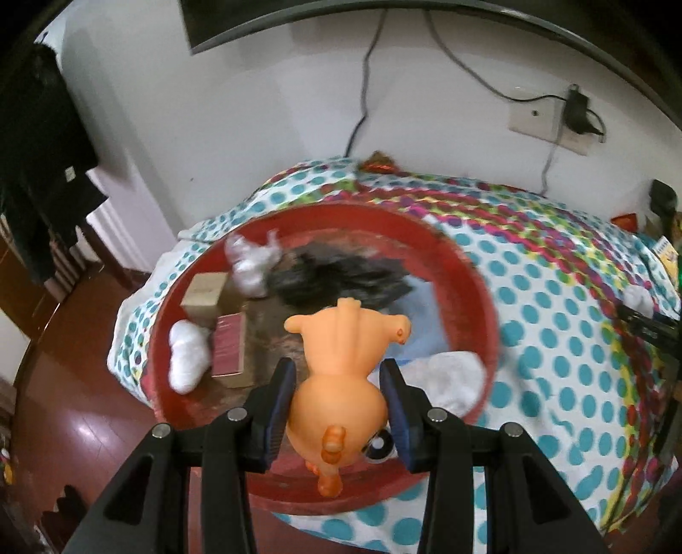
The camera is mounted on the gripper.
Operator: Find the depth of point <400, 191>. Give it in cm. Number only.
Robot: 38.5
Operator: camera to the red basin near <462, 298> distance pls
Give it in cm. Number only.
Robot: 23.5
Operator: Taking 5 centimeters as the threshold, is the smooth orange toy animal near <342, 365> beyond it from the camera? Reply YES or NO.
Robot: YES
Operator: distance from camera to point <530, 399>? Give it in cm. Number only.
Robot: 17.1
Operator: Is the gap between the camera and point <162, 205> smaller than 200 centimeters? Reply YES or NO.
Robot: YES
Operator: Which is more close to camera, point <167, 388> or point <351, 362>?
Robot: point <351, 362>
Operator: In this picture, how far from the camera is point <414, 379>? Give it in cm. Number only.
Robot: 14.2
